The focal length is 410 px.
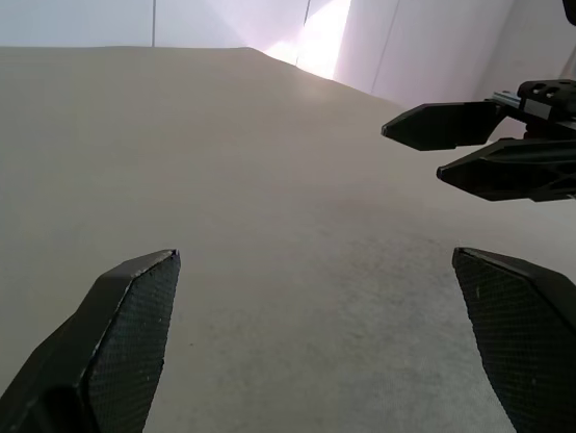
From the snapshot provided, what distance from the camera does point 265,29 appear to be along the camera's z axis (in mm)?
806

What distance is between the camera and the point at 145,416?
0.253 feet

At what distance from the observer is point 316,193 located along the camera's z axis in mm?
334

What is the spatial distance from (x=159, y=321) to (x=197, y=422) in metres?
0.086

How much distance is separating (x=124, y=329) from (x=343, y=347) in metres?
0.150

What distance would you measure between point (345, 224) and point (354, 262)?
0.149ft

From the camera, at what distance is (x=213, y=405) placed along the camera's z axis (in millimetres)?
159

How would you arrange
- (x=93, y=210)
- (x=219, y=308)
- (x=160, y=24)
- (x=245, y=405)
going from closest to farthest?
(x=245, y=405) → (x=219, y=308) → (x=93, y=210) → (x=160, y=24)

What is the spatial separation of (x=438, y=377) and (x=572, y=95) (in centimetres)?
15.1

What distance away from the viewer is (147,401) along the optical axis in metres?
0.078

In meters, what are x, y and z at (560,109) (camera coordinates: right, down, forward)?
(0.132, -0.052, 0.201)

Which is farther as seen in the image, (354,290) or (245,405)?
(354,290)

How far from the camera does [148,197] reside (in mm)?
278

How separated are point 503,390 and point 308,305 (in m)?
0.142

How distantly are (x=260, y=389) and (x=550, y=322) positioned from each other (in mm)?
127

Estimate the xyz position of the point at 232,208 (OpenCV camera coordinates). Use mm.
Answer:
(-39, -5, 287)

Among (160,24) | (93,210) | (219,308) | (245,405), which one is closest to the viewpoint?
(245,405)

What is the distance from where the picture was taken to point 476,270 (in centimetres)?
9.5

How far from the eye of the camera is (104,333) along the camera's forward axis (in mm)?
62

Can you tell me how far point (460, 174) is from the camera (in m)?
0.193

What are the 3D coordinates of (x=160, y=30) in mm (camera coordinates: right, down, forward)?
(-207, -302, 654)

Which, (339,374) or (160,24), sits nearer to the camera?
(339,374)

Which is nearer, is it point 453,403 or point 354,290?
point 453,403
